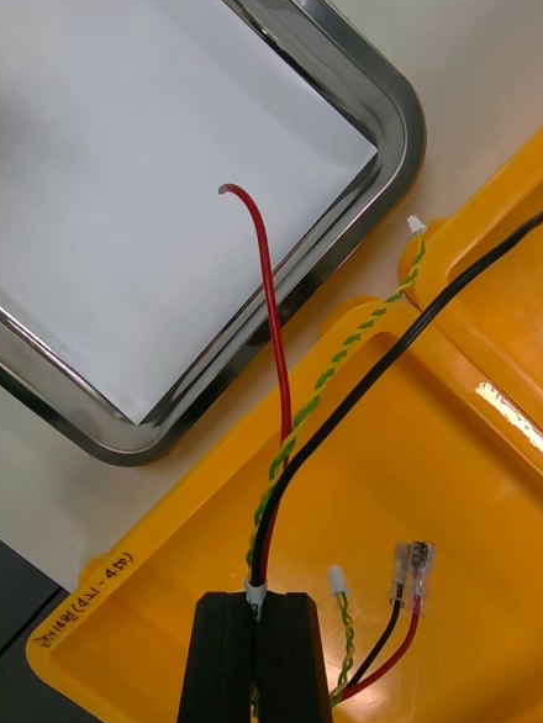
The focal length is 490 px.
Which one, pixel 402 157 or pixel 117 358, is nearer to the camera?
pixel 402 157

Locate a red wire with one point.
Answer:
(275, 333)

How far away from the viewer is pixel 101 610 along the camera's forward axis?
32.5 cm

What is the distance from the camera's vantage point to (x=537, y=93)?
0.831ft

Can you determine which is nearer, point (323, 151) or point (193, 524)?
point (323, 151)

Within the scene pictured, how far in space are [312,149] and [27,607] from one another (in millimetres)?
576

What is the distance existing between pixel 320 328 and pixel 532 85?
164mm

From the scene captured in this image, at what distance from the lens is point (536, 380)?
0.229 metres

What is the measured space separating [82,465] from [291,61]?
27.0cm

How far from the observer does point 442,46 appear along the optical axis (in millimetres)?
249

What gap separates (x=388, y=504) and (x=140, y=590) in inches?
7.33

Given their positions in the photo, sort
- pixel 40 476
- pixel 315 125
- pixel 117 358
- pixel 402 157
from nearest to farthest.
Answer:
pixel 402 157 → pixel 315 125 → pixel 117 358 → pixel 40 476

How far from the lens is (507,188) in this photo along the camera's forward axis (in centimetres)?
20.2

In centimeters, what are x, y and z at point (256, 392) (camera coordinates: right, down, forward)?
(-1.0, 1.9, 29.9)

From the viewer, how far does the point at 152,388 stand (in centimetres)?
29.9

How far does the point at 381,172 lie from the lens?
0.245m

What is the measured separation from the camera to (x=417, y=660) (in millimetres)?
350

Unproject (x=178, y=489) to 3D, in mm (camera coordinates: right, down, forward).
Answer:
(-48, 66, 248)
